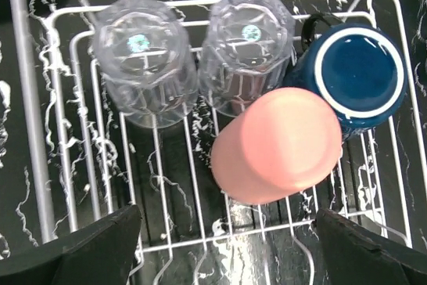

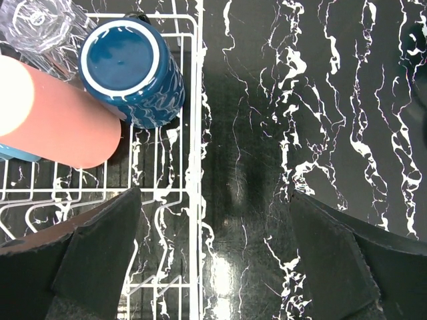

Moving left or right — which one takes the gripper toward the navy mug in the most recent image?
left

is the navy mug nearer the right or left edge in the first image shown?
right

